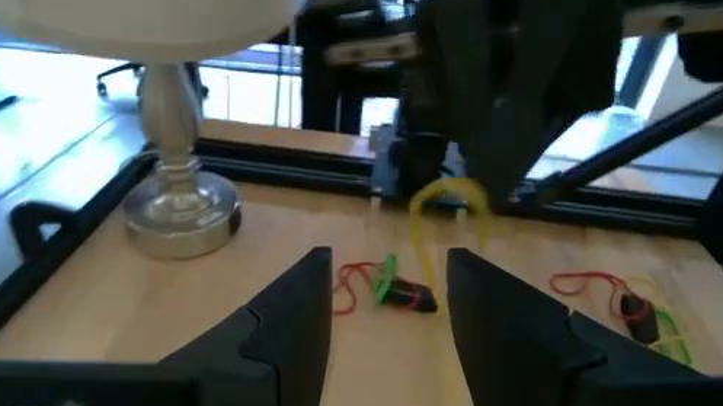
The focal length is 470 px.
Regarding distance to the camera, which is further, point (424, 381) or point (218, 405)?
point (424, 381)

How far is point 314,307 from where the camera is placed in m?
0.079

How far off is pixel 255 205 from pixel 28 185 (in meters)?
2.040

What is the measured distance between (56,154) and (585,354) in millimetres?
2747

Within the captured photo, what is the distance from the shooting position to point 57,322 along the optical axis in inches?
15.83

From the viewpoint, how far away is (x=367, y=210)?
597 millimetres

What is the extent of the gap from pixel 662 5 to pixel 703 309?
1.490 feet

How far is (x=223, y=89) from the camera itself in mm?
2842

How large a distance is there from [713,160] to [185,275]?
3.276m

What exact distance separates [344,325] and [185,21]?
288mm

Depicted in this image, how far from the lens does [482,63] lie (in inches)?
6.66

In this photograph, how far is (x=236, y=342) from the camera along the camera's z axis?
0.063 meters

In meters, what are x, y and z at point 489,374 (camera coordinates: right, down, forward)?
(0.022, 0.030, 0.084)

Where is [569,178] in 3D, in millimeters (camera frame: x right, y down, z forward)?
(250, -30, 581)

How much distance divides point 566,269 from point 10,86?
11.726 feet

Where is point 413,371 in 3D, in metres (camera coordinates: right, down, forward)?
(0.043, 0.142, 0.405)

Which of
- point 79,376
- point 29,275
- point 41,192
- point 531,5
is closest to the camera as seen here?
point 79,376

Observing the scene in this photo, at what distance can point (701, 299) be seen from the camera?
0.519 metres

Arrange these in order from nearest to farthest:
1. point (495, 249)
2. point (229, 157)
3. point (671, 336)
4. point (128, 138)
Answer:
1. point (671, 336)
2. point (495, 249)
3. point (229, 157)
4. point (128, 138)

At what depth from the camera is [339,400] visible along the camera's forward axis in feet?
1.226

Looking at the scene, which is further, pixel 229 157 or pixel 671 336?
pixel 229 157

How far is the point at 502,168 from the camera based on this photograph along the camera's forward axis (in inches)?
6.09
